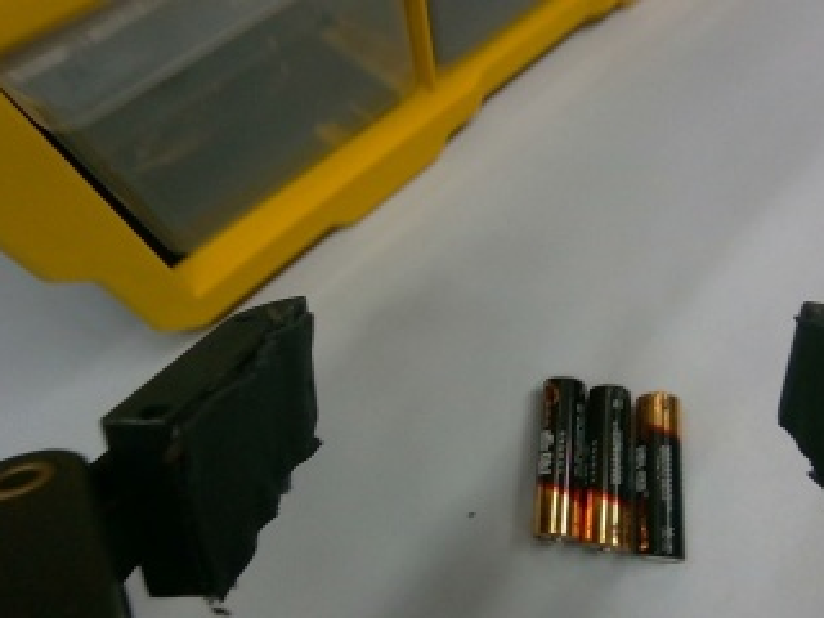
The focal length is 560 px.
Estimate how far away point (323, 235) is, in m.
0.22
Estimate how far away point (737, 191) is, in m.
0.23
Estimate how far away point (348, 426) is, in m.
0.19
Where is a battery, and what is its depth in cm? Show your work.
Pixel: (657, 418)
Edges: (659, 392), (659, 557)
Size in pixels = 557 − 392 = 165 px
Physical size ≈ 4.9 cm
Depth = focal length × physical size / size in pixels = 560 × 4.9 / 165 = 16.6 cm
